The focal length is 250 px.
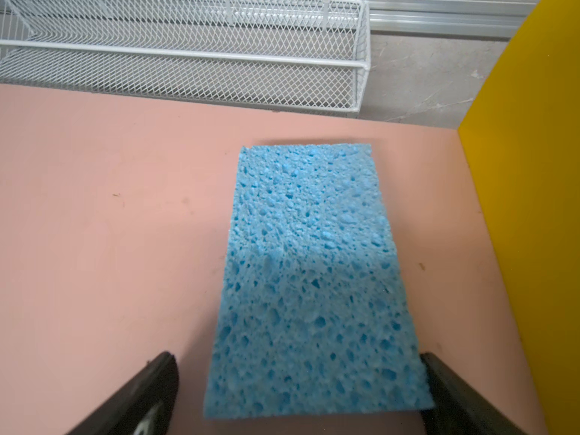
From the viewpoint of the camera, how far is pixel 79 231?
136 millimetres

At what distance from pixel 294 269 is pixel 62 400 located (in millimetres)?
97

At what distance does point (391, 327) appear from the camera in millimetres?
86

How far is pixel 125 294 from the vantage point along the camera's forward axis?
0.12 metres

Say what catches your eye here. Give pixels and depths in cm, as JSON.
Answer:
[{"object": "yellow side wall", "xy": [576, 228], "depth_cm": 8.5}, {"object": "light blue foam sponge", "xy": [314, 282], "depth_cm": 9.6}]

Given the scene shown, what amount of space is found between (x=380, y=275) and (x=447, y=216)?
2.63 inches

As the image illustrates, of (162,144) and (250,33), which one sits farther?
(250,33)

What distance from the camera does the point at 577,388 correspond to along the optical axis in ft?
0.26

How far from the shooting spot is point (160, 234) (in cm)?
13.3

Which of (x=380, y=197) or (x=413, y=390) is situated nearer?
(x=413, y=390)

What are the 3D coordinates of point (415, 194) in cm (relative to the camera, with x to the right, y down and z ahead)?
(7.2, -1.2, 14.3)

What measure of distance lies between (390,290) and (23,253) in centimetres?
17.4

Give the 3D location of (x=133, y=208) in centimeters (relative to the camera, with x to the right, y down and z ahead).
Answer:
(-8.6, -0.5, 14.3)

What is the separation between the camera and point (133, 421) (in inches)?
2.52

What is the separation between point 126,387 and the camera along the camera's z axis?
6.9 cm

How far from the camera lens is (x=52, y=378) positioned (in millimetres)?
100

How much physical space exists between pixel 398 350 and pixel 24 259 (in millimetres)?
173

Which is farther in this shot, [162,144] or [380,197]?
[162,144]
